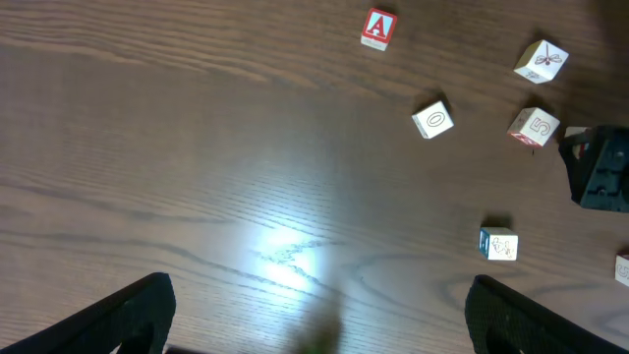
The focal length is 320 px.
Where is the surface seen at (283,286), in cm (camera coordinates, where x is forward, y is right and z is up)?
(42.2, -4.4, -14.4)

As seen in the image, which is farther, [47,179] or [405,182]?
[47,179]

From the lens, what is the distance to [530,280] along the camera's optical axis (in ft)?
1.271

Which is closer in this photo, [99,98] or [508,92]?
[508,92]

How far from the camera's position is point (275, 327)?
43.2cm

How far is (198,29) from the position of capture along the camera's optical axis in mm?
384

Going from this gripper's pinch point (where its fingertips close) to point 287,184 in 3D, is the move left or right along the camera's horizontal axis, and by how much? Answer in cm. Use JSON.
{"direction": "left", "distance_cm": 3.6}

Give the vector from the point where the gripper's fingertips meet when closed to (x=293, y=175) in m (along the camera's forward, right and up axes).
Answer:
(0.303, -0.028, 0.036)

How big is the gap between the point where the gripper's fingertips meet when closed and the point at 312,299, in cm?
34.9

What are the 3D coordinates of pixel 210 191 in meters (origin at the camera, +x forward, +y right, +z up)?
(0.412, -0.137, -0.018)

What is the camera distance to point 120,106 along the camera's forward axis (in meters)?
0.408

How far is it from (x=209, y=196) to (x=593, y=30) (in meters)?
0.479

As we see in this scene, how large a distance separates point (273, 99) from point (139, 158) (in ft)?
0.642

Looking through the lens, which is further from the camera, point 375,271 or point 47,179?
point 47,179

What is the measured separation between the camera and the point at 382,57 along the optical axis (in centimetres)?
36.7

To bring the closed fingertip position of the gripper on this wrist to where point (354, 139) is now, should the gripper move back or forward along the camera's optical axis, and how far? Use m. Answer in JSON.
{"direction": "forward", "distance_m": 0.289}

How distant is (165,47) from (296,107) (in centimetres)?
17.9

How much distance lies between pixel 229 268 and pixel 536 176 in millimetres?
396

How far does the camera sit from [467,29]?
35.4cm

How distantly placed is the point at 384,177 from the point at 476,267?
160 mm

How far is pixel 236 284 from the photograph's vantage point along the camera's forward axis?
0.428 m

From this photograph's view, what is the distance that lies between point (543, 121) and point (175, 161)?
0.430 metres

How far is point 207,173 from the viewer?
0.409m

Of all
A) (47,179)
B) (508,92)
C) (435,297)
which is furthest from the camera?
(47,179)

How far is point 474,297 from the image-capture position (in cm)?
9.1

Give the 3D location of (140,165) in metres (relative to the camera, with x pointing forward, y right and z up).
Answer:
(0.417, -0.232, 0.016)

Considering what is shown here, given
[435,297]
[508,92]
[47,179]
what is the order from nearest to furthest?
[508,92]
[435,297]
[47,179]
